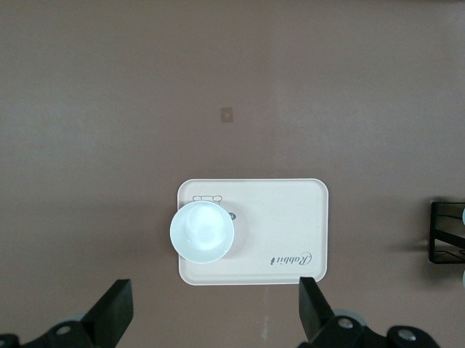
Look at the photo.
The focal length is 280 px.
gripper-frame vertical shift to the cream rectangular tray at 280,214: down by 5.1 centimeters
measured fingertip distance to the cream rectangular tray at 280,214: 42.9 centimeters
